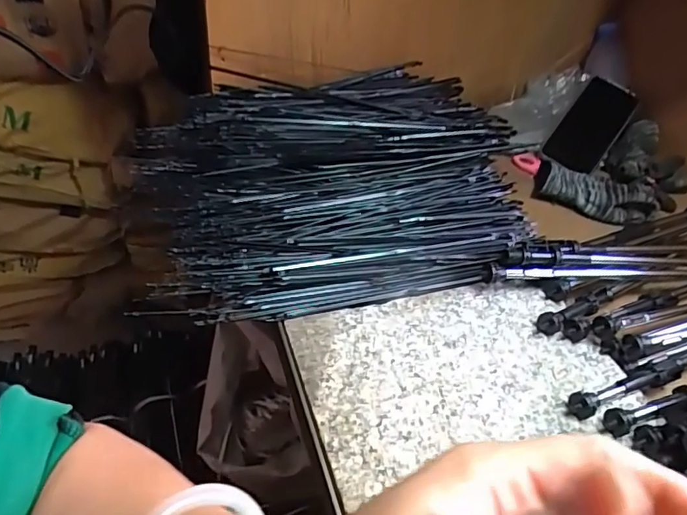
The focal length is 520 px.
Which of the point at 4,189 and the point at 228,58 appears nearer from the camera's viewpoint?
the point at 228,58

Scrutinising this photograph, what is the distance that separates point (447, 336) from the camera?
44.1cm

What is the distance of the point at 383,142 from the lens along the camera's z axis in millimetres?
563

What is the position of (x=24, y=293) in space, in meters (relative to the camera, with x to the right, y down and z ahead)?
(-0.851, 0.095, 1.397)

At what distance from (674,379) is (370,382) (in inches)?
9.84

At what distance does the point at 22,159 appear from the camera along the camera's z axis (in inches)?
44.26

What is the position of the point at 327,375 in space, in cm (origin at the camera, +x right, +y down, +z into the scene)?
(-1.2, 9.1, 40.0)

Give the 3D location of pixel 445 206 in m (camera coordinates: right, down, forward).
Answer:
(0.102, -0.050, 0.519)

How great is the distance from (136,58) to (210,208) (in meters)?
0.51

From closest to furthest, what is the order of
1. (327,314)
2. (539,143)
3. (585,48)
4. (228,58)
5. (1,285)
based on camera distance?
(327,314), (228,58), (539,143), (585,48), (1,285)

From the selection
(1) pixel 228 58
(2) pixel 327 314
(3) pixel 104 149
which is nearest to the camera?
(2) pixel 327 314

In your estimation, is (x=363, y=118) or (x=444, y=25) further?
(x=444, y=25)

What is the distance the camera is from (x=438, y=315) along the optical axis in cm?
45.6

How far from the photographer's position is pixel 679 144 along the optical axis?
2.227 feet

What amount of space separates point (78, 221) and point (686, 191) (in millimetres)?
1265

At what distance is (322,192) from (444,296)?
0.16 m

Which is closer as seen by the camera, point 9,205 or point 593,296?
point 593,296

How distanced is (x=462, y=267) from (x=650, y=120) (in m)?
0.42

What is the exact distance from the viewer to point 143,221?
1.24 m

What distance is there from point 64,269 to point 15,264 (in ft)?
0.36

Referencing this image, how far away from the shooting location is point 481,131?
58.7 cm

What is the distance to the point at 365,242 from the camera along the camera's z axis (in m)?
0.49

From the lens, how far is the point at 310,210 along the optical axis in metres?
0.51
